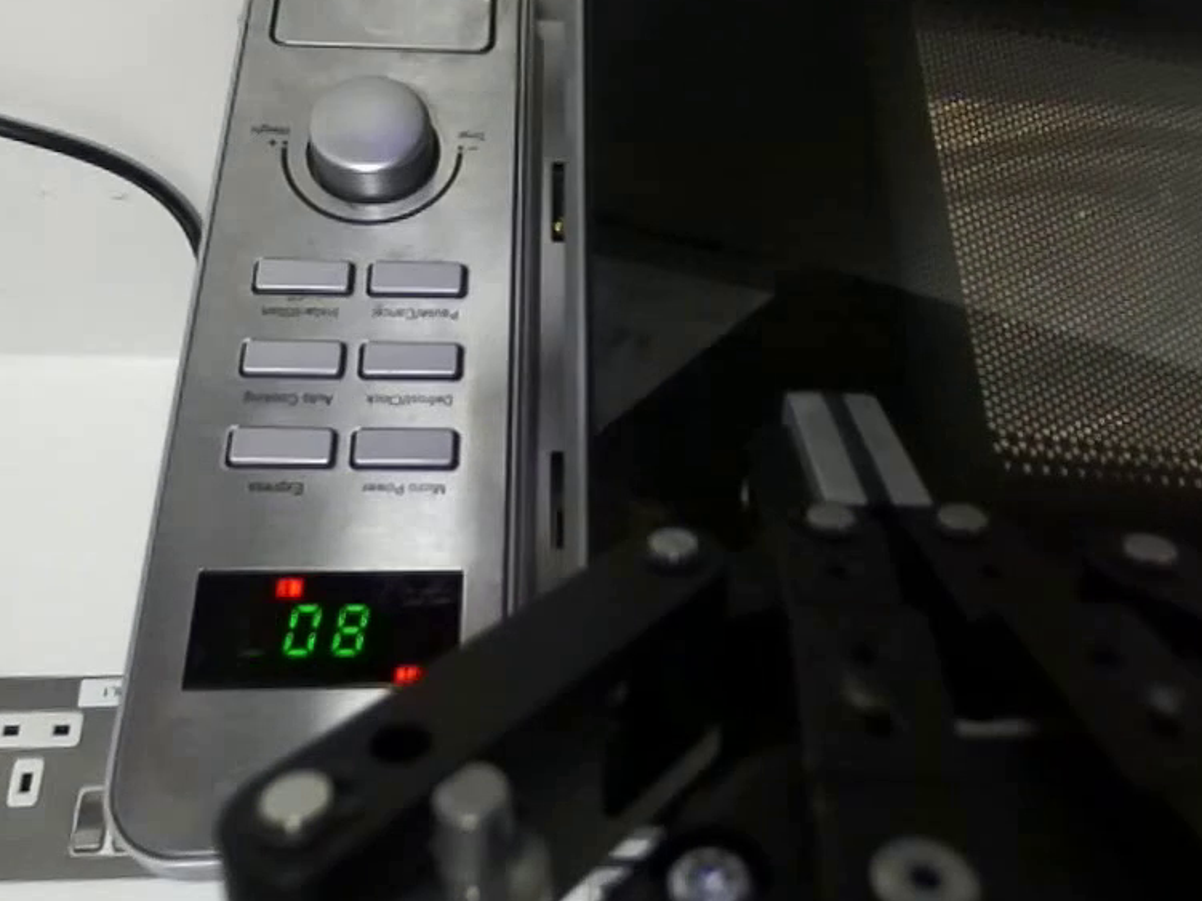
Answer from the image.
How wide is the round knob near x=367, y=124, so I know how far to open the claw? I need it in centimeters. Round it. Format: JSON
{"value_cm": 3}
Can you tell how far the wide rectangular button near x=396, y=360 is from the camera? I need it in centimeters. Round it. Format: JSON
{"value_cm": 25}
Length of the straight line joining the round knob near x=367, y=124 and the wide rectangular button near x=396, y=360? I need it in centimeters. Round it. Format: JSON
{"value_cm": 6}
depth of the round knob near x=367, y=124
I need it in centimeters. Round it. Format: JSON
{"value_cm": 27}
